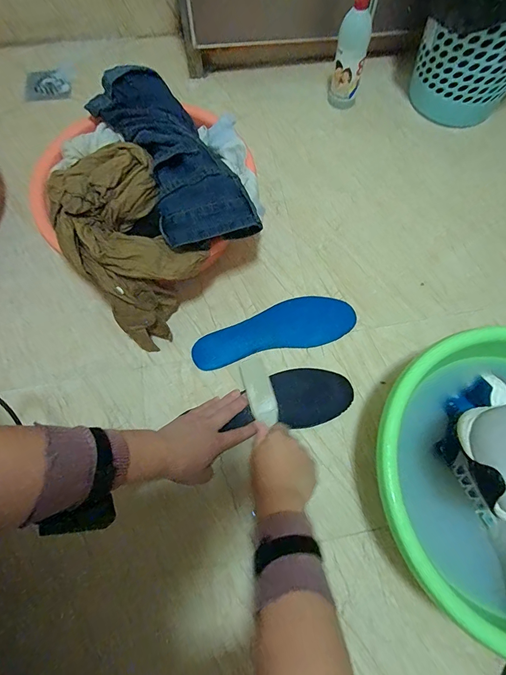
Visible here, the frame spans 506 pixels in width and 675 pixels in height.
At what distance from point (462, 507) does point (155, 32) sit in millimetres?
1158

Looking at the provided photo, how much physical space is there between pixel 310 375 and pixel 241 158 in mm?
372

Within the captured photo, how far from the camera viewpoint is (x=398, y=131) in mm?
748

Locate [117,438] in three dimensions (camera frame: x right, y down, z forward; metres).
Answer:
(-0.145, 0.108, 0.397)

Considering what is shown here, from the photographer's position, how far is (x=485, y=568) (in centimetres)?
41.3

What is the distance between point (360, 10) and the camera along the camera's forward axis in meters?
0.64

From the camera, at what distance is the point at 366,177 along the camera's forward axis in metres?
0.71

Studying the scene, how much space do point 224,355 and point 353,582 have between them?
14.58 inches

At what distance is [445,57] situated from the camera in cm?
65.9

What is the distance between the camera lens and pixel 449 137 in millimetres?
753

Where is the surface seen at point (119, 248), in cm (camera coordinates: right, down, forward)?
(-17.9, -12.0, 49.3)

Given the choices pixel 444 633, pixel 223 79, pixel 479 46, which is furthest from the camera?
pixel 223 79

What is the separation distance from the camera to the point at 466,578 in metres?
0.42

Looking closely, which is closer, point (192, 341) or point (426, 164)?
point (192, 341)

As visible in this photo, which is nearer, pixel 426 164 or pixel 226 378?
pixel 226 378

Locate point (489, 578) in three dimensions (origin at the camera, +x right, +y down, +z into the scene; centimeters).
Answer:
(27.7, 28.2, 40.7)

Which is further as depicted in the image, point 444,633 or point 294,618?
point 444,633

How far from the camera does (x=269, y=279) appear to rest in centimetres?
64.5

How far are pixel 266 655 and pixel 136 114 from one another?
2.302 feet

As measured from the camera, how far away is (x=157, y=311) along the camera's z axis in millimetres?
563

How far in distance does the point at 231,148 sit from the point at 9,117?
568 mm

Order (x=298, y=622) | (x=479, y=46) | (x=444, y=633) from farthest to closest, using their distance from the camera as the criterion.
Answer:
(x=479, y=46)
(x=444, y=633)
(x=298, y=622)

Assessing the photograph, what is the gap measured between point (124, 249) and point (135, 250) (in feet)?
0.05
